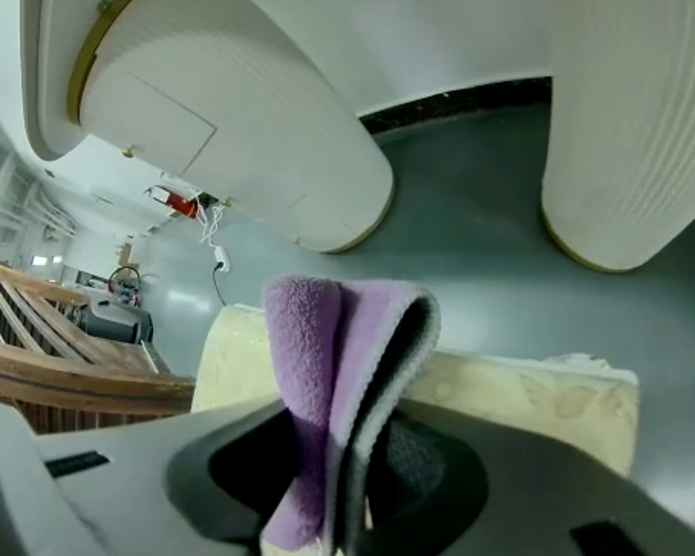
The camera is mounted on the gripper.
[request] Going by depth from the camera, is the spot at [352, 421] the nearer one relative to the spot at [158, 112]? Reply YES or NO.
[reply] YES
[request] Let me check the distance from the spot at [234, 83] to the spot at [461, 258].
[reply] 55.9 cm
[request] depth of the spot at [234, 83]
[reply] 26.3 cm
